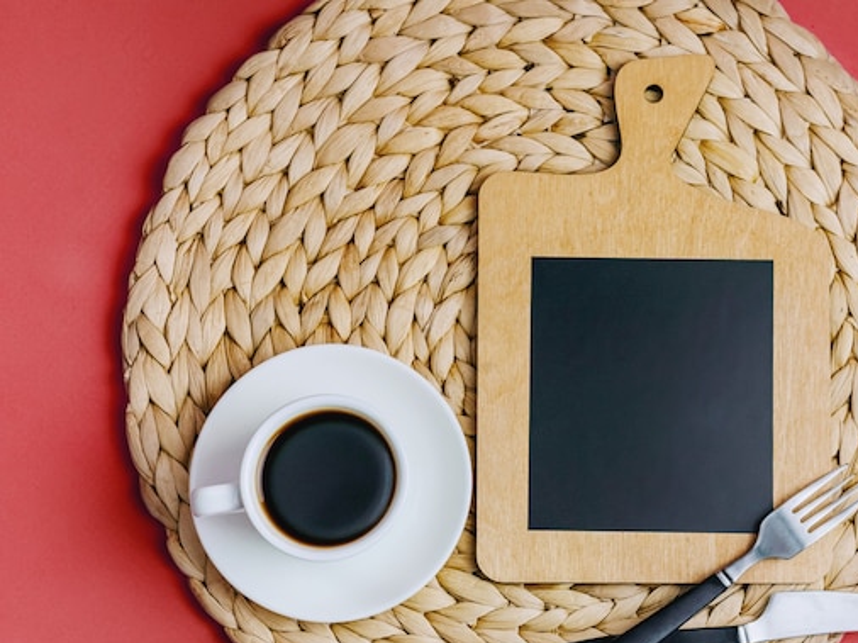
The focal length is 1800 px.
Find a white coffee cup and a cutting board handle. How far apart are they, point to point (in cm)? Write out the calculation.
White coffee cup: at (316, 479), depth: about 79.3 cm
Cutting board handle: at (657, 109), depth: about 83.8 cm
Offset across the image: about 22.9 cm
Depth offset = 83.8 - 79.3 = 4.5 cm
Straight-line distance = sqrt(offset across the image^2 + depth offset^2) = sqrt(22.9^2 + 4.5^2) = 23.3 cm
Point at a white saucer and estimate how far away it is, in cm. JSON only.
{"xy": [401, 538], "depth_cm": 80.7}
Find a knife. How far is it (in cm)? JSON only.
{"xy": [716, 638], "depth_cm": 83.0}
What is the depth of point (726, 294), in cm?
83.9
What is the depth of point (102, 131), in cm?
88.2
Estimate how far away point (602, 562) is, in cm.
83.4
